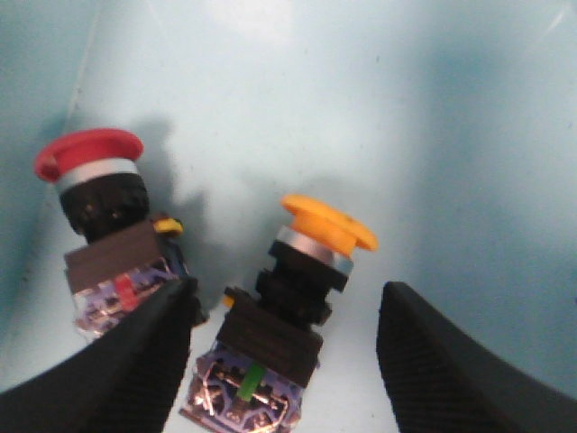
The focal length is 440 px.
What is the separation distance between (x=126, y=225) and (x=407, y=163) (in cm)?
11.7

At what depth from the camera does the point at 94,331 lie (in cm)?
14.4

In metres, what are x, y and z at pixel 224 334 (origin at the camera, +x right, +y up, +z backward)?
(-0.019, -0.040, -0.140)

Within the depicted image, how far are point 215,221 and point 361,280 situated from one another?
0.217 feet

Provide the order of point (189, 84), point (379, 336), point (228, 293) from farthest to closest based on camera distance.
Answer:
point (189, 84)
point (228, 293)
point (379, 336)

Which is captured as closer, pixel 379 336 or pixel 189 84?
pixel 379 336

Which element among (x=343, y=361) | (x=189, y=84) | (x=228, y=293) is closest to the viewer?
(x=228, y=293)

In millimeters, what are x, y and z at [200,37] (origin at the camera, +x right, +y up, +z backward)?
(-39, 78, -207)

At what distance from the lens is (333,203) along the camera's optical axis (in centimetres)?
18.9

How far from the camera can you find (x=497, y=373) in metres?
0.075

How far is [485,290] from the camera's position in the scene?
0.591ft

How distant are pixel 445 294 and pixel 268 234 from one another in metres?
0.076

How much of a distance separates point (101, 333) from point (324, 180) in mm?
103

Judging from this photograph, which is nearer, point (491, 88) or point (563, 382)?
point (563, 382)

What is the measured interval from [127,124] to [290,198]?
90 mm

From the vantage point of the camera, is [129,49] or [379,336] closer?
[379,336]

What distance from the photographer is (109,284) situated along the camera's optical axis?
14.6cm

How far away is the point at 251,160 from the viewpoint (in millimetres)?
194

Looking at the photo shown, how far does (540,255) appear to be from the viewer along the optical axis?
0.595 feet

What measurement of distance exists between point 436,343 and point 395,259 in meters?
0.101

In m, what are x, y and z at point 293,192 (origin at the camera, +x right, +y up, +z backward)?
(0.003, 0.006, -0.191)

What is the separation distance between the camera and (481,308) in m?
0.179

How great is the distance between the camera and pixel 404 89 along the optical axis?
0.652ft
